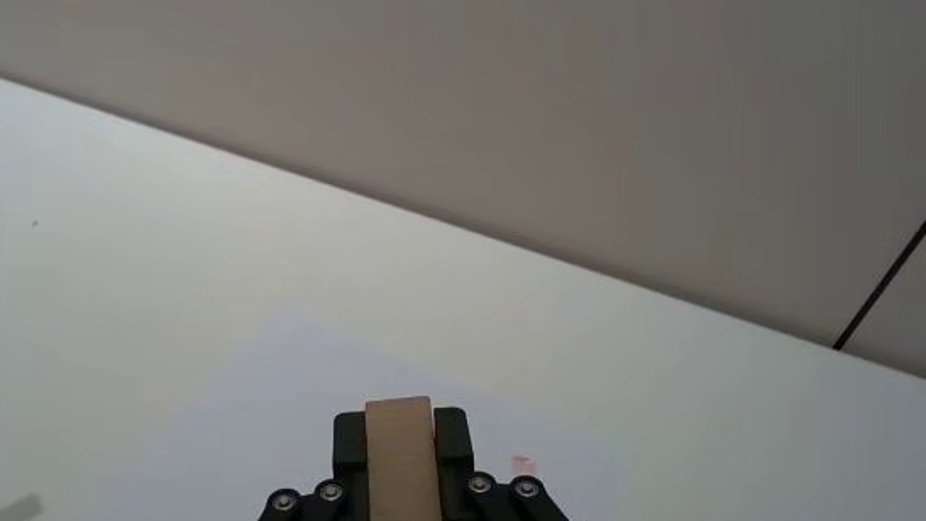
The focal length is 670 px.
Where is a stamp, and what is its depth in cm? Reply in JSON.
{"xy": [402, 484], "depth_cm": 15.1}
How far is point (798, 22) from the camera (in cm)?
30.6
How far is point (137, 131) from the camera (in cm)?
51.9
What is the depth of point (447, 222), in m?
0.47
